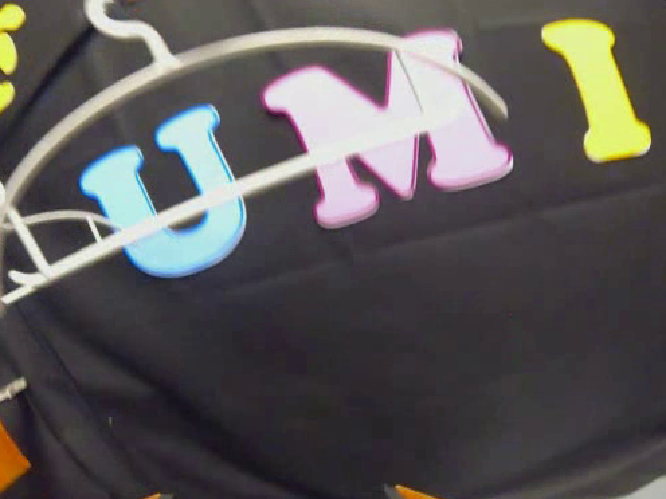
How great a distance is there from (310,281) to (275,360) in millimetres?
206

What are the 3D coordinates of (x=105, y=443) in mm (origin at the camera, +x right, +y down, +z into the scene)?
(-569, 549, 869)

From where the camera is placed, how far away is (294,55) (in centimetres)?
64.9

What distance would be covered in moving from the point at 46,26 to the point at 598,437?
5.357ft

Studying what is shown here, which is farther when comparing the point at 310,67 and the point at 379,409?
the point at 379,409

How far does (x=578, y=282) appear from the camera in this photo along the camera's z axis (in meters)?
0.73

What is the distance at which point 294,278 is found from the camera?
2.514ft

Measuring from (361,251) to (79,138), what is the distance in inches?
22.88

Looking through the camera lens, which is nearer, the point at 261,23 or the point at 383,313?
the point at 261,23

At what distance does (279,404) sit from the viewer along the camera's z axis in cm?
85.2

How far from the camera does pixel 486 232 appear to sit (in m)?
0.72

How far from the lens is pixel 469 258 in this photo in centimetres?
73.6

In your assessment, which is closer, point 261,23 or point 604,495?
point 261,23

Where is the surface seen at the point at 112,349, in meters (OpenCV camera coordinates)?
(-0.486, 0.243, 0.832)

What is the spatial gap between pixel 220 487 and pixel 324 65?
1186mm

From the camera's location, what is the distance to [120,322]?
800 mm

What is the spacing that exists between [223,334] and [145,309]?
172 mm

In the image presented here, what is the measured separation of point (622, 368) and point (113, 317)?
1124mm

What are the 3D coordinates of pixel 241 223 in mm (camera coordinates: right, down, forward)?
(-159, -54, 736)

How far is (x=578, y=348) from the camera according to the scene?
2.511 feet

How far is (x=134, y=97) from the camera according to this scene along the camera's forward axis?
672 mm
